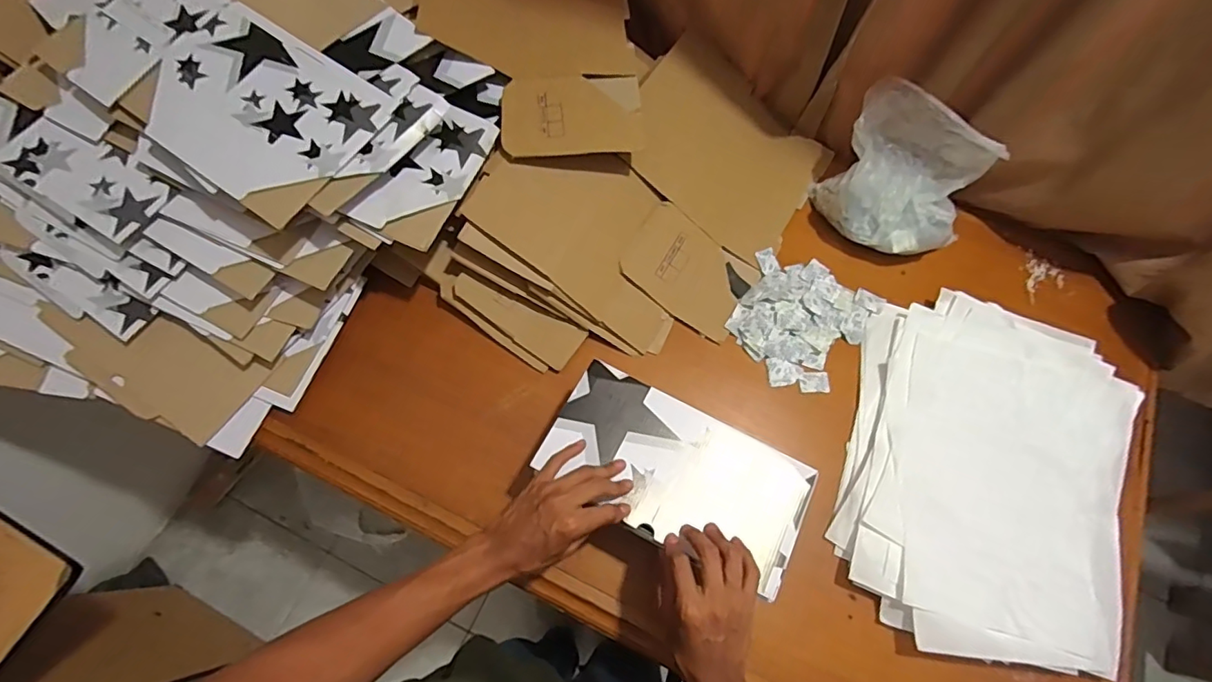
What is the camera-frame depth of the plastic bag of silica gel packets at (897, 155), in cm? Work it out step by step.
Edges: (949, 108), (857, 244)
Actual size across the view ≈ 22.9 cm
Size in pixels = sqrt((949 - 857)^2 + (244 - 108)^2) = 164 px
Focal length ≈ 540 px
Depth = focal length * actual size / size in pixels = 540 * 22.9 / 164 = 75.4 cm
